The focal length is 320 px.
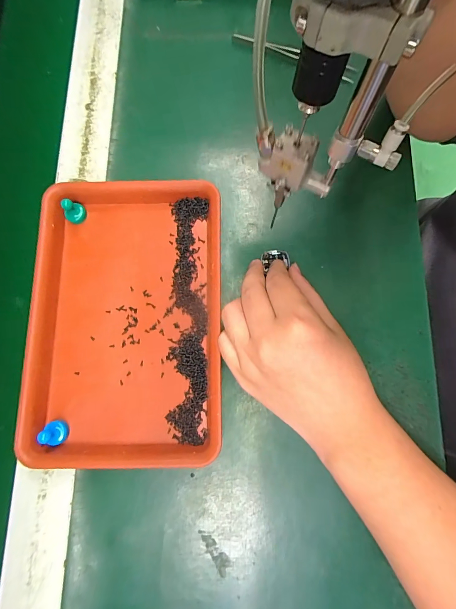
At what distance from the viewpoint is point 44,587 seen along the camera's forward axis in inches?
9.55

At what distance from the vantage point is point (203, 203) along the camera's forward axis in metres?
0.292

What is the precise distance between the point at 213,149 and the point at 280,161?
14.1 centimetres

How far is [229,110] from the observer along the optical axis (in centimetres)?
32.1

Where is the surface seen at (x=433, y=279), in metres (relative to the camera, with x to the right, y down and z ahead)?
(0.212, -0.026, 0.329)

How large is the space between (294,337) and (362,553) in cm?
18.7

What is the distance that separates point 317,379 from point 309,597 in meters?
0.175

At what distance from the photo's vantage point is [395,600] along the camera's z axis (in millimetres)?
238

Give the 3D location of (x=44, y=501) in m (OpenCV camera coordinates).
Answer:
(-0.145, 0.156, 0.252)

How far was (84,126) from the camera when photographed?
0.320 m

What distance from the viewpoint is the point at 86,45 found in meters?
0.339

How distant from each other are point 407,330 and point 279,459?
0.154 metres

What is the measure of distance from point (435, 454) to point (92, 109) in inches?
17.54

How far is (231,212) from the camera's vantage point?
0.300 m

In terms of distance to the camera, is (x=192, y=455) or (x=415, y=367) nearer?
(x=192, y=455)

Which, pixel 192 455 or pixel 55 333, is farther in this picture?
pixel 55 333

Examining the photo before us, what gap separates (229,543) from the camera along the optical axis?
24.4 cm

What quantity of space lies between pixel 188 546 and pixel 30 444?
0.145m

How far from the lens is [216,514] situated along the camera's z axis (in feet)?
0.816

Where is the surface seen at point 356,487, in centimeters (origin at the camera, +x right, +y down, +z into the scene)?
(8.5, 12.0, 20.9)

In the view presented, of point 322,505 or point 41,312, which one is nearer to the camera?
point 322,505
